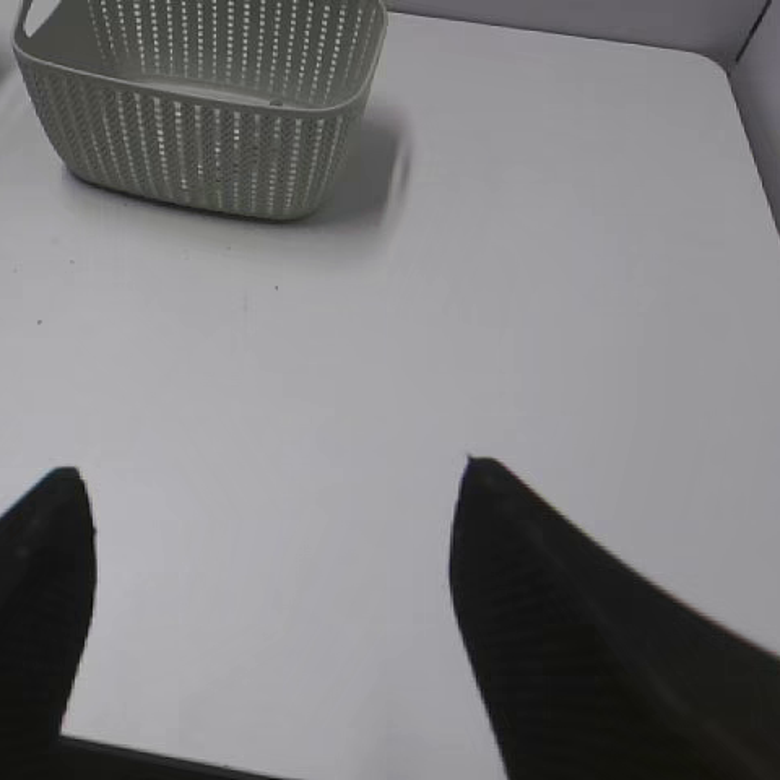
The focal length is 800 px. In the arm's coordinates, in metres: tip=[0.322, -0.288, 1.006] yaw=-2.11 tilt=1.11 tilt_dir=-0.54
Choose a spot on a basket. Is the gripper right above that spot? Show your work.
Basket: at (202, 98)
Where the gripper would land: below the picture
Error right in the picture: about -0.034 m
Error up in the picture: about 0.312 m
Picture right, in the arm's axes = (cos(yaw), sin(yaw)) = (cos(-2.11), sin(-2.11)) = (-0.513, -0.858)
Picture up, in the arm's axes = (-sin(yaw), cos(yaw)) = (0.858, -0.513)
Move = error right * picture right + error up * picture up = -0.034 * (-0.513, -0.858) + 0.312 * (0.858, -0.513) = (0.285, -0.131) m
New position = tip + move = (0.322, -0.288) + (0.285, -0.131) = (0.607, -0.419) m
Distance to move = sqrt(0.285^2 + (-0.131)^2) = 0.314 m
Lined up (within 0.02 m)? 0.314 >= 0.02, so no
